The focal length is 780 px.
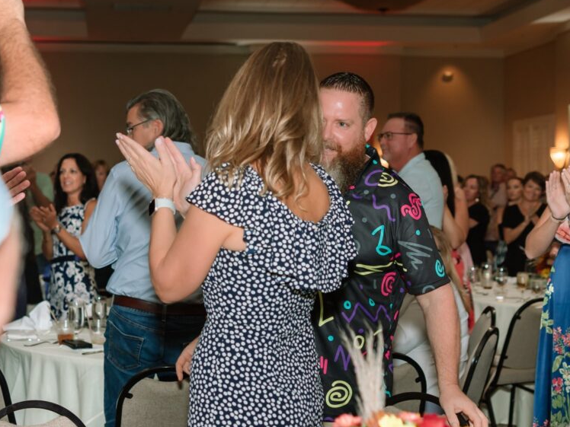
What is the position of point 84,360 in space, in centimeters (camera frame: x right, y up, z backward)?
(-90, -66, -349)

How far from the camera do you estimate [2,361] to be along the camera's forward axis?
3926 millimetres

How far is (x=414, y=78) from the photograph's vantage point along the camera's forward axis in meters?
14.9

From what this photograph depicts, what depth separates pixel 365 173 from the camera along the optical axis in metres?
2.41

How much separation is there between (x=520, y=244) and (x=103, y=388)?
532cm

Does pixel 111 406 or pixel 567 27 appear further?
pixel 567 27

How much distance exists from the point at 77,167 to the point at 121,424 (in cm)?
344

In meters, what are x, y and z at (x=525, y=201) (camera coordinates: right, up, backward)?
(2.72, 0.14, -8.80)

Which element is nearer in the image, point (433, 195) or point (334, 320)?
point (334, 320)

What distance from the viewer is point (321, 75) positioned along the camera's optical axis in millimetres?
14622

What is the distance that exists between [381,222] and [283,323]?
61cm

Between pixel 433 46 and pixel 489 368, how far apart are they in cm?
1101

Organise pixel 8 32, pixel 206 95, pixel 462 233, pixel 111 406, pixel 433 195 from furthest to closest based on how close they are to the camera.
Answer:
pixel 206 95, pixel 462 233, pixel 433 195, pixel 111 406, pixel 8 32

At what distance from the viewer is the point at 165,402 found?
2.65 meters

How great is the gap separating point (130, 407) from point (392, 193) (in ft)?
3.77

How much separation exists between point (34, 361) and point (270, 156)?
92.5 inches

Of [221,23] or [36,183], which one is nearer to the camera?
[36,183]

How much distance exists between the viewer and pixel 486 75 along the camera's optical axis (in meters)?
15.2

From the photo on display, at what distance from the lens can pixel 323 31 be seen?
43.2ft

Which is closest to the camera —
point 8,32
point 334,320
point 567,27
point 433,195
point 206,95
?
point 8,32

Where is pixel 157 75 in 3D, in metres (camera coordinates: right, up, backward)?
(-2.37, 2.56, -14.41)

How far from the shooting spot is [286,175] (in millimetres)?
1724

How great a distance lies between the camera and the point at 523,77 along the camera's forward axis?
1449cm
